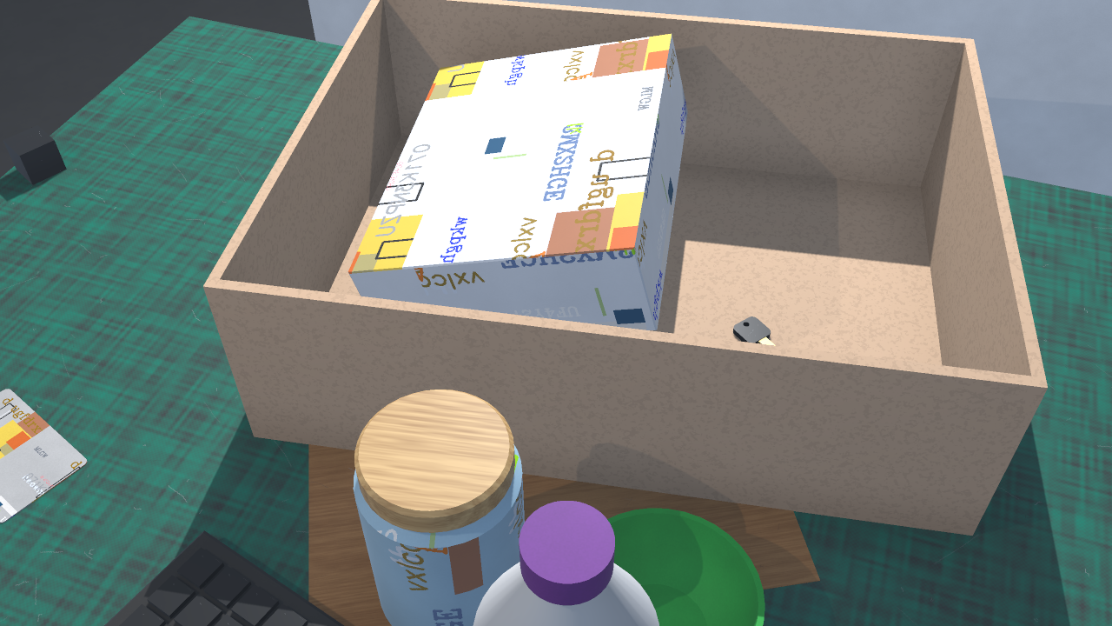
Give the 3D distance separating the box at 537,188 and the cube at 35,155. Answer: Best guess: 16 inches.
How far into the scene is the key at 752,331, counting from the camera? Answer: That's 26 inches.
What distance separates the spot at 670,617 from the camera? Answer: 20 inches or so.
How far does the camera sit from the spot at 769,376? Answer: 19 inches or so.
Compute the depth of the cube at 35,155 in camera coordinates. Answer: Somewhere near 30 inches.
